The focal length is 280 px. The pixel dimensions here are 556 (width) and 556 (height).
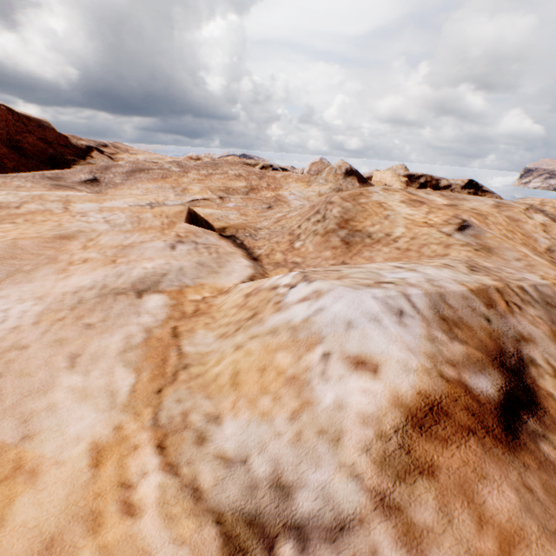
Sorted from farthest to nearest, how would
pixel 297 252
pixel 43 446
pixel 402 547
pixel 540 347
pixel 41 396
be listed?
pixel 297 252
pixel 540 347
pixel 41 396
pixel 43 446
pixel 402 547

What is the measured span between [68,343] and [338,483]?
10.9 ft

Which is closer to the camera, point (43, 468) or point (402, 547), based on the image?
point (402, 547)

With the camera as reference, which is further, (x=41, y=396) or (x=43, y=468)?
(x=41, y=396)

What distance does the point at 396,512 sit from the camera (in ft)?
6.18

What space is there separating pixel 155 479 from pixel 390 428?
1909 mm

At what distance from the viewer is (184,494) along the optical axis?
7.10 feet

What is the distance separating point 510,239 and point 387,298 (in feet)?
18.0

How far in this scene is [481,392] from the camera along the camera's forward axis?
8.03 feet

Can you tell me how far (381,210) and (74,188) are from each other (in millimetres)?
14647

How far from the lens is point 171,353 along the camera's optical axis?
10.5 feet

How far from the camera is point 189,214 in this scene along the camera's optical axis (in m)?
8.78

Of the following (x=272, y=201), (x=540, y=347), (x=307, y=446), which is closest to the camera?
(x=307, y=446)

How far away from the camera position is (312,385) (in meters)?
2.49

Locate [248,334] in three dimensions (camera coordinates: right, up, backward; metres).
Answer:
(-0.33, -0.64, -3.13)

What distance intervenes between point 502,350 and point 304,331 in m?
2.19

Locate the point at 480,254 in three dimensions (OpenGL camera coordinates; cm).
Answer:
(362, 43, -496)

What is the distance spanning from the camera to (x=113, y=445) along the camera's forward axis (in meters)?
2.41

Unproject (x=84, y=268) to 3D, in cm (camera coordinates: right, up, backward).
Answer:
(-346, 16, -498)

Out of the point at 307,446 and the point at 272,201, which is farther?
the point at 272,201

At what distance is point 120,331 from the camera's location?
356cm

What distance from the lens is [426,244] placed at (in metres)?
5.50

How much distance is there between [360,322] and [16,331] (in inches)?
163
